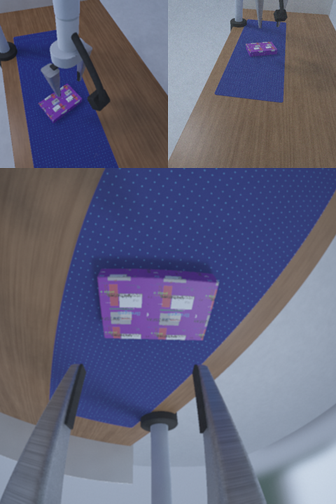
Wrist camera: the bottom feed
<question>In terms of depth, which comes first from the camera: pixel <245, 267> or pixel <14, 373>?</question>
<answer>pixel <245, 267></answer>
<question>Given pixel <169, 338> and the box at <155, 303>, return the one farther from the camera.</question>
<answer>pixel <169, 338></answer>
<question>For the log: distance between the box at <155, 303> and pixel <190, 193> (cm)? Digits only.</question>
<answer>11.5</answer>
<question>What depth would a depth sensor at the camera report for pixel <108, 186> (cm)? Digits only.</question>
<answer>12.9</answer>
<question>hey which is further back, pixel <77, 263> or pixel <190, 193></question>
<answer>pixel <77, 263></answer>
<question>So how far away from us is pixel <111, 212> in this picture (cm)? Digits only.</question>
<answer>14.6</answer>
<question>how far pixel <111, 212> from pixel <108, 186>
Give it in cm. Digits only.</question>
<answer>2.7</answer>
